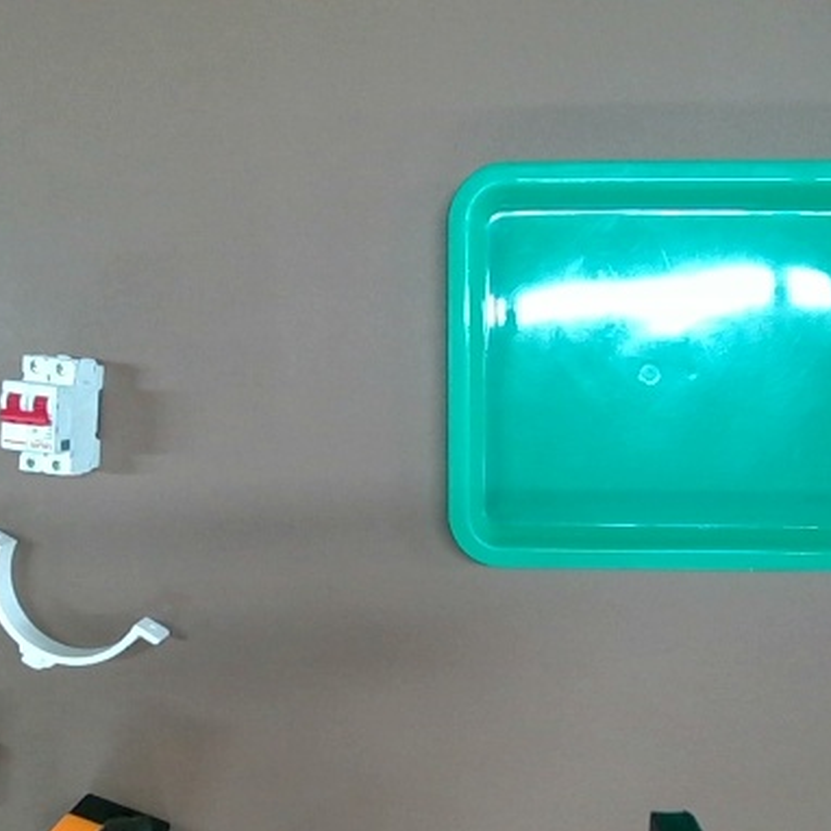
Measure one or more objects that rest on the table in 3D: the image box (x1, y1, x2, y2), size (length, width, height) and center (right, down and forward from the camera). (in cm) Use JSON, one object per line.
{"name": "white circuit breaker", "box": [0, 355, 104, 476], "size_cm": [7.7, 4.2, 6.8], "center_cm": [-23.9, 0.0, 58.0]}

